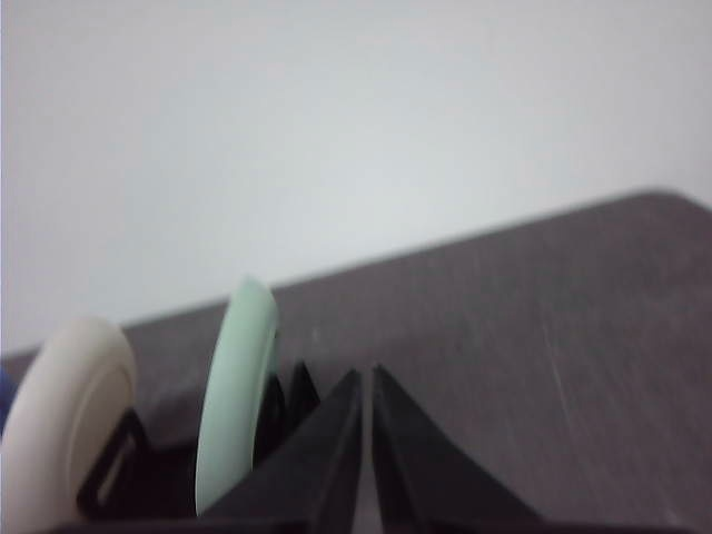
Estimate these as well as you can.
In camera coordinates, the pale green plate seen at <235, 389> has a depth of 32.3 cm.
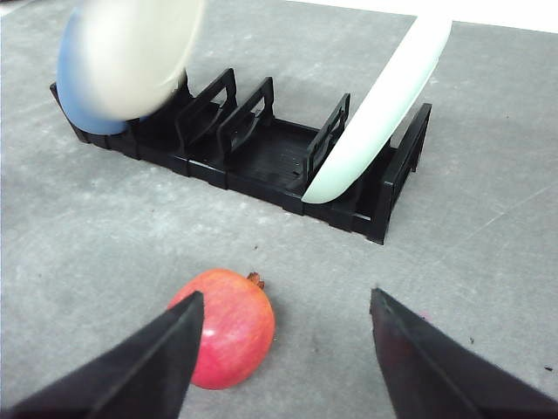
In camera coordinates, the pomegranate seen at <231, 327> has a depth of 25.2 cm.
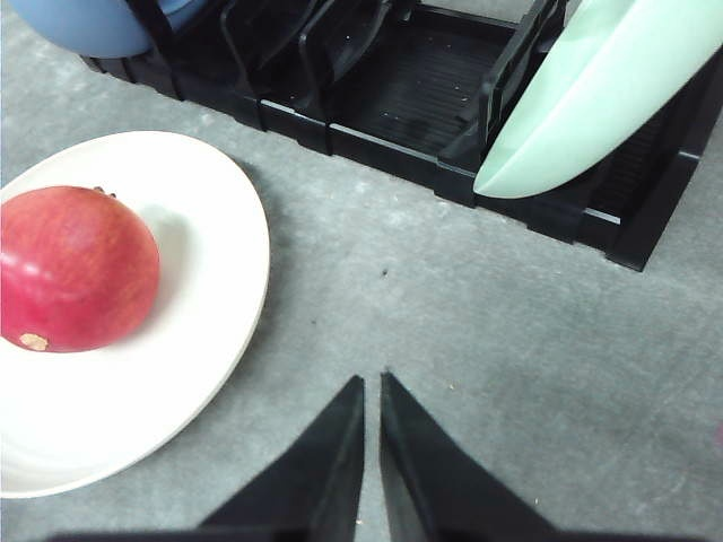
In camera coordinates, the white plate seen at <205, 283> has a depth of 27.3 cm.
